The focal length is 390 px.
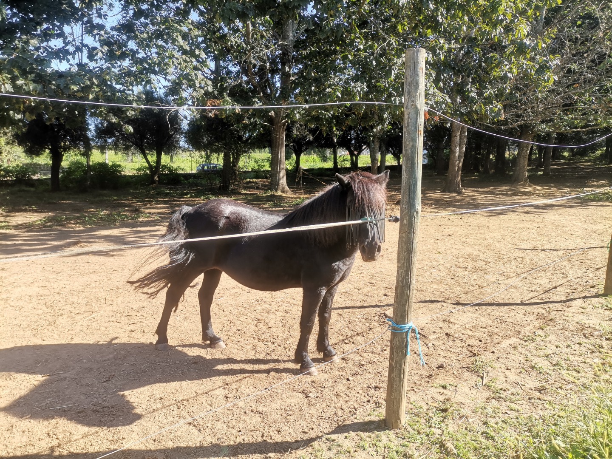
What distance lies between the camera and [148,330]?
15.6 ft

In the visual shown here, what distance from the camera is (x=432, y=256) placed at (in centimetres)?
782

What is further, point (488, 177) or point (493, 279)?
point (488, 177)

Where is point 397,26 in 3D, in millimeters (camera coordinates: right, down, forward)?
(2622, -5836, 11195)

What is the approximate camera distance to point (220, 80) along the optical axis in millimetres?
14773

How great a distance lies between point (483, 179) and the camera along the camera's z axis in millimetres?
24500

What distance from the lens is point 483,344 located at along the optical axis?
426 centimetres

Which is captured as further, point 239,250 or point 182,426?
point 239,250

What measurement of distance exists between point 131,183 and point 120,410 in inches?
926

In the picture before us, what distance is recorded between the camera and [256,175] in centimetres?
3066

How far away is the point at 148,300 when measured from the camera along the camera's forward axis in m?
5.73

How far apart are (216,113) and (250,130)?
14.7ft

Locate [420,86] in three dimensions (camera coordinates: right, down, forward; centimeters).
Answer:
(80, -99, 271)

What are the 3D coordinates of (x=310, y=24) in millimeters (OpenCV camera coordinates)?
(142, -5938, 11273)

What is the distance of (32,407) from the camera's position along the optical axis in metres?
3.25

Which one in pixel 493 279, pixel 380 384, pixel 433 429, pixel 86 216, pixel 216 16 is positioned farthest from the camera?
pixel 86 216

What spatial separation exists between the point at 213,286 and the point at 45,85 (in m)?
7.71

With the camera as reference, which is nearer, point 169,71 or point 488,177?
point 169,71

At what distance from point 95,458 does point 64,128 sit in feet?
70.0

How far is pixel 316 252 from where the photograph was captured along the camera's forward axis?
363cm

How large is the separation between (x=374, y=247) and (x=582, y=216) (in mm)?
11215

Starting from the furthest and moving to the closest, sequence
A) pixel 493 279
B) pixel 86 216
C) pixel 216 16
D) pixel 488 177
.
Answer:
pixel 488 177, pixel 86 216, pixel 216 16, pixel 493 279

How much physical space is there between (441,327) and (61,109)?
1083 cm
